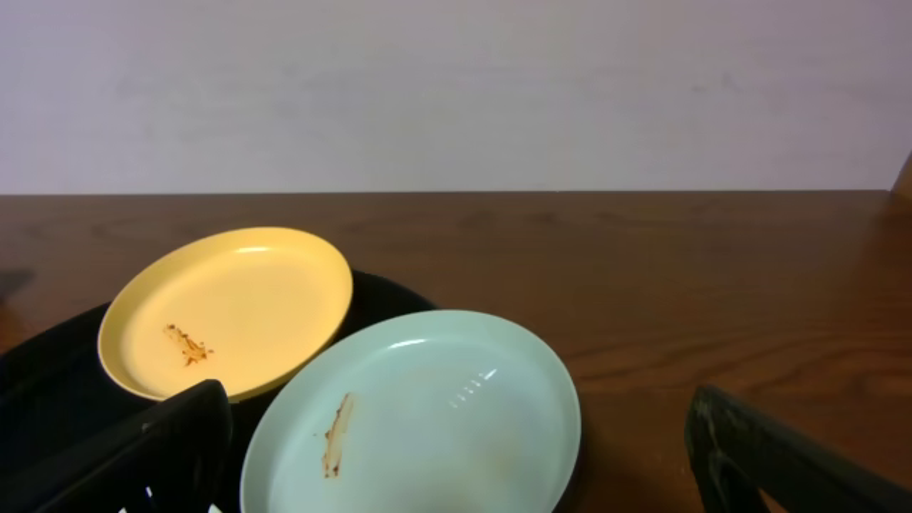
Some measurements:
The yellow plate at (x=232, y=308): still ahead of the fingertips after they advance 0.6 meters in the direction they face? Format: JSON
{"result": false}

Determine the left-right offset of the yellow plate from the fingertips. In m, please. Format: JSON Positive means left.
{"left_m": 0.190}

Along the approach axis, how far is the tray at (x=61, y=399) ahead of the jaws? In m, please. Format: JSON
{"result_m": 0.180}

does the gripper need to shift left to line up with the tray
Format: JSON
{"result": true}

